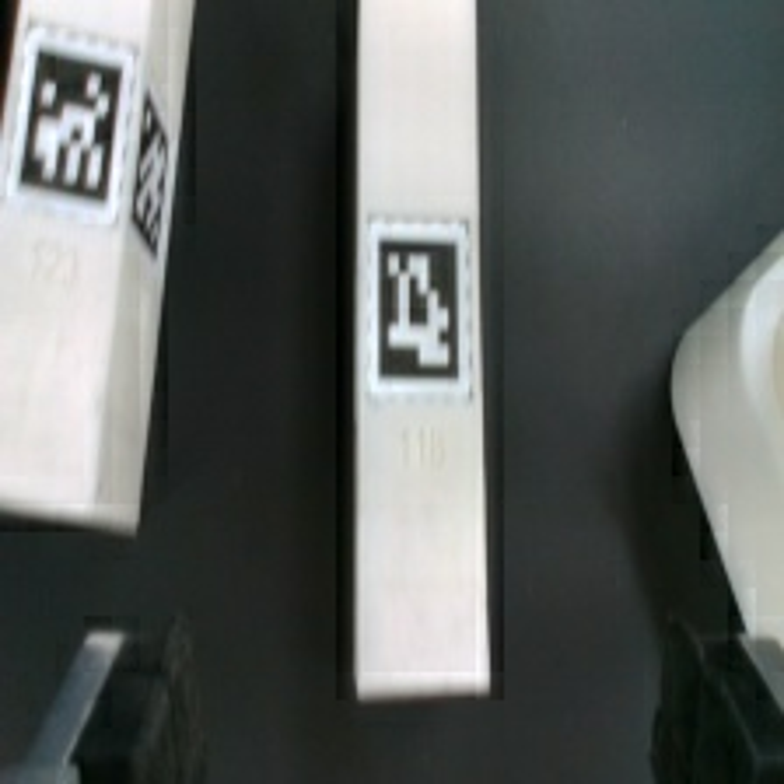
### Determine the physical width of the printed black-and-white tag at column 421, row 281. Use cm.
2.3cm.

